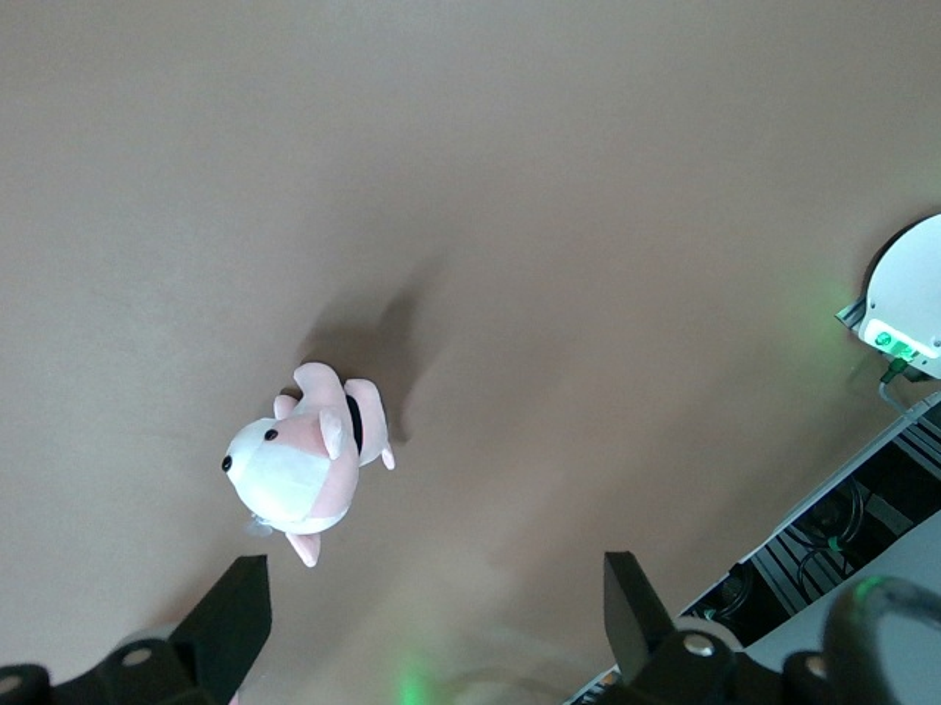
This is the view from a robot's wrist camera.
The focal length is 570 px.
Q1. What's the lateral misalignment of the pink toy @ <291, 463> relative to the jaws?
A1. 134mm left.

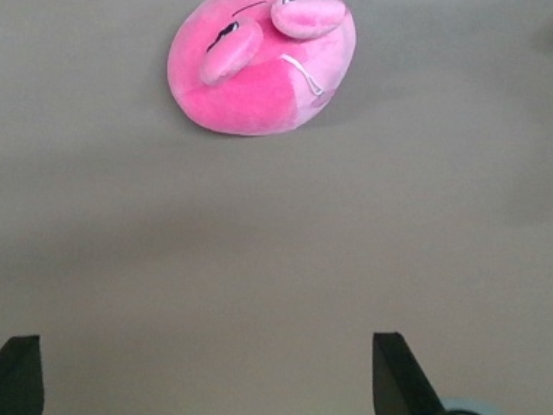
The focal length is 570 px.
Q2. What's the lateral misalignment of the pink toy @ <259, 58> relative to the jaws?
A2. 27mm right.

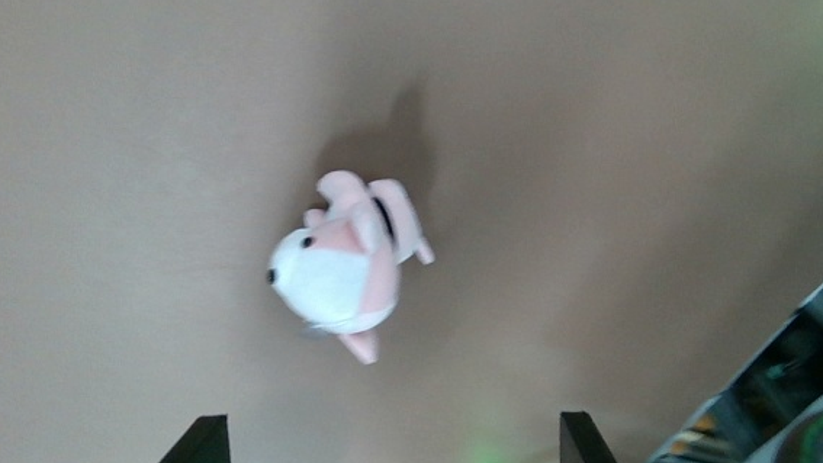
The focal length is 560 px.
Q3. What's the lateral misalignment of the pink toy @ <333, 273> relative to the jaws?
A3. 68mm left.

